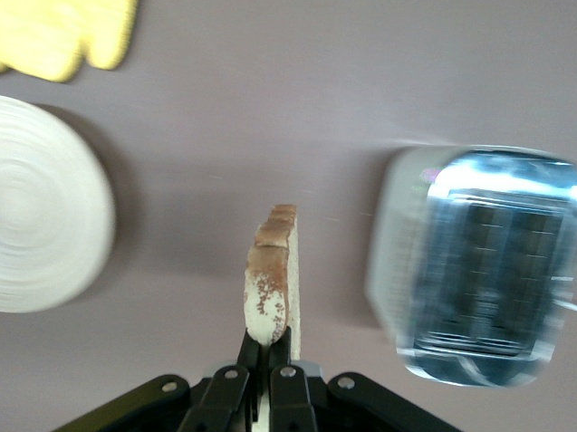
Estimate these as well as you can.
### Depth check: which is nearer the camera, the toast seen at <272, 282> or the spot at pixel <396, 91>?
toast seen at <272, 282>

### How far would I have to move to get from the toast seen at <272, 282> to the spot at pixel <394, 282> in a straight line in cm? Roughly is fine. Leave out the unit.
30

### What is the distance between the camera and the spot at pixel <394, 282> in cm? Roughly is fine. Leave out the unit.
41

### Relative to the camera, is the spot at pixel <508, 312> farther off than the spot at pixel <78, 302>?
No.

### depth of the spot at pixel <308, 249>
In cm, please. Roughly is fine. Leave out the unit.
53

### Any idea how far the spot at pixel <508, 312> is from the spot at pixel <308, 249> in cm? Roughly is fine. Leave out the unit.
27

